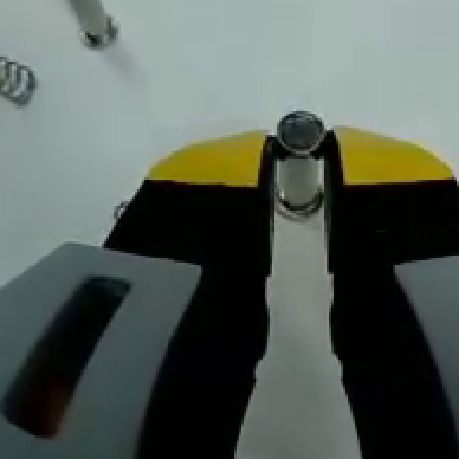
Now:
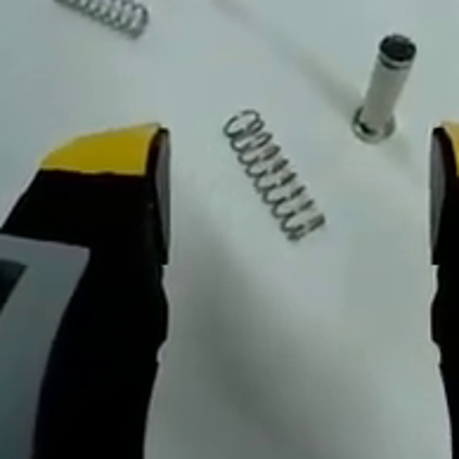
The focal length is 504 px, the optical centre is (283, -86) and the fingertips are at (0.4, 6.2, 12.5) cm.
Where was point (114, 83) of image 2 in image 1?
[2, 158]
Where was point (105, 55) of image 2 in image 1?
out of view
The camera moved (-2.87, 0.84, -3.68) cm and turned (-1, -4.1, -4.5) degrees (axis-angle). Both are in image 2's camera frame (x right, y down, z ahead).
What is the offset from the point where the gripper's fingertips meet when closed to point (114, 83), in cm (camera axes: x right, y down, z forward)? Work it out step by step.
In image 1: (2, 158)
Lens distortion: too large to triangulate
Estimated depth ≈ 19.8 cm
Right of the camera ≈ -7.2 cm
Down from the camera ≈ 7.3 cm
Offset = (right, down, depth) - fingertips = (-7.2, 7.3, 19.8) - (0.4, 6.2, 12.5) = (-7.6, 1.1, 7.3) cm
Between the fingers? no
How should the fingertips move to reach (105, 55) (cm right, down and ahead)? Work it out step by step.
In image 1: out of view, so can't triangulate
Estimated depth ≈ 20.8 cm
Right of the camera ≈ -7.9 cm
Down from the camera ≈ 6.3 cm
Offset = (right, down, depth) - fingertips = (-7.9, 6.3, 20.8) - (0.4, 6.2, 12.5) = (-8.3, 0.1, 8.3) cm
Between the fingers? no
